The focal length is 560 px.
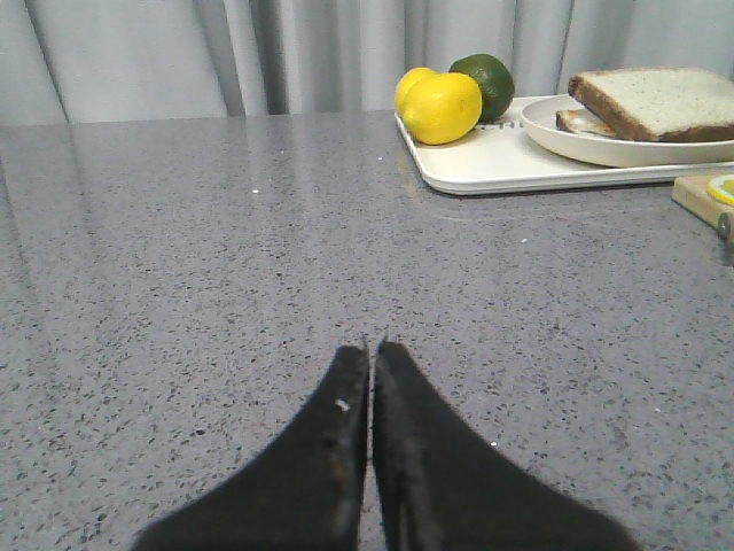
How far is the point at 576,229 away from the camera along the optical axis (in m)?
0.355

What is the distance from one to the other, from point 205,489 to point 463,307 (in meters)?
0.146

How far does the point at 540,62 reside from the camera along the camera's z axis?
683 millimetres

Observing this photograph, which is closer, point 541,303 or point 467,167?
point 541,303

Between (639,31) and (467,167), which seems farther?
(639,31)

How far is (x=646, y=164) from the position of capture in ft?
1.352

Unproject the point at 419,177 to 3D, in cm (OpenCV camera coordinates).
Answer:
(4.1, -5.9, 45.4)

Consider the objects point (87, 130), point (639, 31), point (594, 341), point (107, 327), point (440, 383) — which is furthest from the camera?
point (639, 31)

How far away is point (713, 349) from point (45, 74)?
707mm

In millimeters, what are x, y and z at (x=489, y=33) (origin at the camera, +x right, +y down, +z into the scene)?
(141, -252, 659)

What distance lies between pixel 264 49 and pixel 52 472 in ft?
1.898

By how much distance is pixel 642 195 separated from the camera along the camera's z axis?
0.399m

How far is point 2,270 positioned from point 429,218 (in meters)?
0.266

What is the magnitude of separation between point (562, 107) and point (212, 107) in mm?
399

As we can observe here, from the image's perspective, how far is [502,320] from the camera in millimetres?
266

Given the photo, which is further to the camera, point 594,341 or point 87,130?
point 87,130

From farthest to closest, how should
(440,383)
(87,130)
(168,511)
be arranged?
(87,130), (440,383), (168,511)

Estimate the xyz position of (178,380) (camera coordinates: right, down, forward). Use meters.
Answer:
(-0.080, 0.055, 0.238)

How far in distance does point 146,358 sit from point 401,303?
0.122m

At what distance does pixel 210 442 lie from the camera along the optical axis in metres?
0.206

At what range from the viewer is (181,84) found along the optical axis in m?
0.664

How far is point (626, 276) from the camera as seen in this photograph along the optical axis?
0.299 meters

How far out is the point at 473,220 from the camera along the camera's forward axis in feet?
1.223
